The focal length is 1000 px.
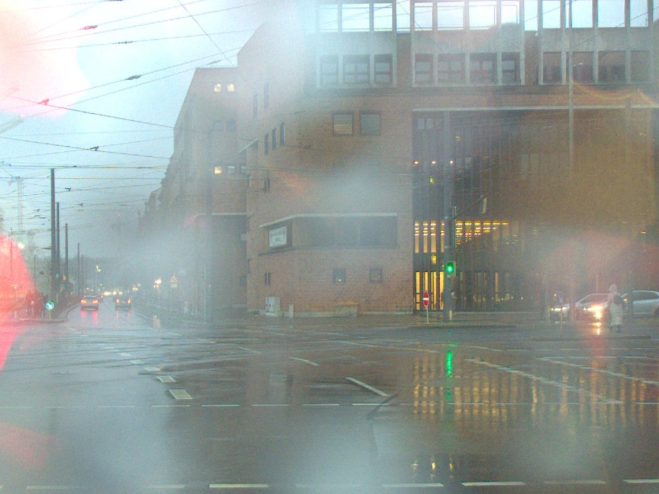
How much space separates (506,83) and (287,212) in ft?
55.1

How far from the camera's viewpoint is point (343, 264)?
6685 cm

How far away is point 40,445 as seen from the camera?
994 centimetres

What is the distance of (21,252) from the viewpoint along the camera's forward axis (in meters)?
56.1

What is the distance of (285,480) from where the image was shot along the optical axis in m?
8.13

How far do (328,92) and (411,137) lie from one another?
253 inches

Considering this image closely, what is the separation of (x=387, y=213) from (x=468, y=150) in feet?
21.4

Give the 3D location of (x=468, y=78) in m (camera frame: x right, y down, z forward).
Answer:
(9.18, -10.65, 67.22)

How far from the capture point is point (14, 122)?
1109 cm

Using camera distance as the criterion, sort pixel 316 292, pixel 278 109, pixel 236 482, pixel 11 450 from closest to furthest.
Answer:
pixel 236 482, pixel 11 450, pixel 316 292, pixel 278 109

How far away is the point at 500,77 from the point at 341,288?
17.0 meters

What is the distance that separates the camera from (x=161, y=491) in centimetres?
768

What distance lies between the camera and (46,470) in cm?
840

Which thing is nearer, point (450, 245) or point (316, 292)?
point (450, 245)

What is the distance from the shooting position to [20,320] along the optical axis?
56.1 m

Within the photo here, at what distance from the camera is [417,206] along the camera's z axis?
221 ft

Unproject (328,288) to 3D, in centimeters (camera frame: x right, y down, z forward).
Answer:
(-5, 263, 6672)

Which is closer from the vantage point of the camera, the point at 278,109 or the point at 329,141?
the point at 329,141

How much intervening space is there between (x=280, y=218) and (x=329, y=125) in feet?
26.1

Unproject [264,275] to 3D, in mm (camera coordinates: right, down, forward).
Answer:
(-4949, 2114, 76713)

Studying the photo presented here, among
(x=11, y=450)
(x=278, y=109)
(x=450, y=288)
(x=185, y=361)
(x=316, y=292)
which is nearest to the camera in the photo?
(x=11, y=450)

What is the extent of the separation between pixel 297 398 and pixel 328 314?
598 cm

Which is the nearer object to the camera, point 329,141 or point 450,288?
point 450,288
